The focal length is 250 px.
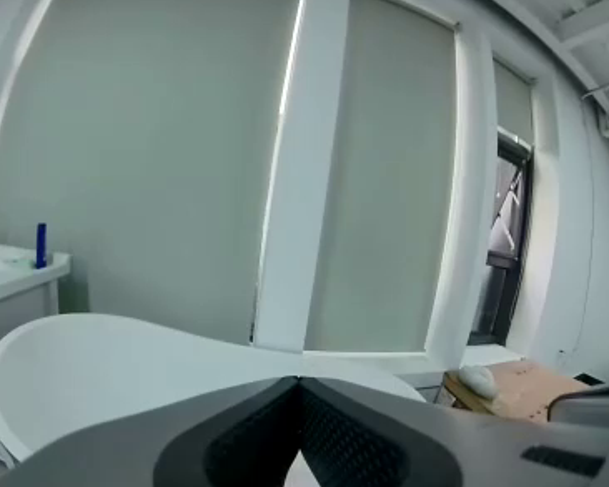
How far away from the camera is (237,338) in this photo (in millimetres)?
1101

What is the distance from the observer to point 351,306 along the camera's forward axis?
1.222 meters

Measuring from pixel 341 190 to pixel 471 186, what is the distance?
71.4 centimetres

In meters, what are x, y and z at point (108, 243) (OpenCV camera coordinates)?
(-0.874, -0.009, 0.958)

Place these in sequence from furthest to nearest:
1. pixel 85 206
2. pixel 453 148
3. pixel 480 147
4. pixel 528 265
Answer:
pixel 528 265
pixel 453 148
pixel 480 147
pixel 85 206

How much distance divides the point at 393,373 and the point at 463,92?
164.3cm

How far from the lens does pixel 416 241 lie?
1.280 meters

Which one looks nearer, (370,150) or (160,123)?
(160,123)

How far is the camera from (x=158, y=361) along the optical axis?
0.809m

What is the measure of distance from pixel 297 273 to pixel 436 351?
3.067 ft

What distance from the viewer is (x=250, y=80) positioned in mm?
1055

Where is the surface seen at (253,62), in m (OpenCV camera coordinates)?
(-0.236, -0.869, 1.052)

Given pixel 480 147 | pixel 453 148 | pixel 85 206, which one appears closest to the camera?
pixel 85 206

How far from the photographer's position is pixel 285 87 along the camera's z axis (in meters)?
1.089

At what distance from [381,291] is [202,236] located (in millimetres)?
911

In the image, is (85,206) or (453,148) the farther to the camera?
(453,148)

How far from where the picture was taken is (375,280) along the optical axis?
123.9 centimetres

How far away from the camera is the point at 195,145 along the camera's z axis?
1022 millimetres

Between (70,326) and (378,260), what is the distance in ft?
4.297

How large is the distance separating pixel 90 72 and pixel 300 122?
1.093 metres

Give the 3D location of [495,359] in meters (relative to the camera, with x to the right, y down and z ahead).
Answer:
(1.245, 0.741, 1.319)

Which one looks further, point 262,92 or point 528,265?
point 528,265

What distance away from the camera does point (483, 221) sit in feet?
3.713
